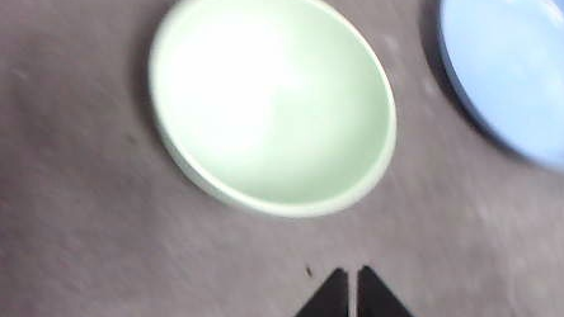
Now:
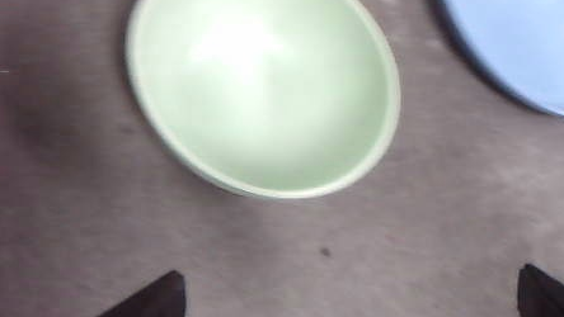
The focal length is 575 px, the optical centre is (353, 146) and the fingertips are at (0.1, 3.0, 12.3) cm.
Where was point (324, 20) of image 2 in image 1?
[334, 55]
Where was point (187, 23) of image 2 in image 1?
[206, 45]
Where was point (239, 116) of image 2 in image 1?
[245, 136]
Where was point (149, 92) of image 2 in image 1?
[164, 103]
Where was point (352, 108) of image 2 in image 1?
[352, 137]
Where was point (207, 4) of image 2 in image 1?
[227, 30]
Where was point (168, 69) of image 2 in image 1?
[183, 85]
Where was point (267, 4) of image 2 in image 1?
[284, 37]
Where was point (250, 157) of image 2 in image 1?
[251, 173]
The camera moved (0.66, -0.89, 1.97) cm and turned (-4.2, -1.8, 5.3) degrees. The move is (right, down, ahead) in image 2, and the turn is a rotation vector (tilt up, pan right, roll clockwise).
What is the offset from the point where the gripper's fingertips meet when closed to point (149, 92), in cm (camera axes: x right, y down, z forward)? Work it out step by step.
Same point in image 1: (164, 103)
Lens distortion: small
Corrected for the turn = (164, 103) rotated by (4.2, 1.8, -5.3) degrees = (177, 78)
Parallax in x = 177 - 149 = 28 px
Pixels from centre = 177 - 353 = -176 px
Depth = (focal length * move right - pixels from centre * move ahead) / parallax = (575 * 0.66 - (-176) * 1.97) / 28 = (379.5 - (-346.72)) / 28 = 726.22 / 28 = 25.9 cm
Right of the camera = (x - centre x) * depth / focal length = (149 - 353) * 25.9 / 575 = -9.2 cm
Down from the camera = (y - centre y) * depth / focal length = (92 - 146) * 25.9 / 575 = -2.4 cm
Offset = (right, down, depth) - fingertips = (-9.2, -2.4, 25.9) - (0.1, 3.0, 12.3) = (-9.3, -5.4, 13.6) cm
Between the fingers? no
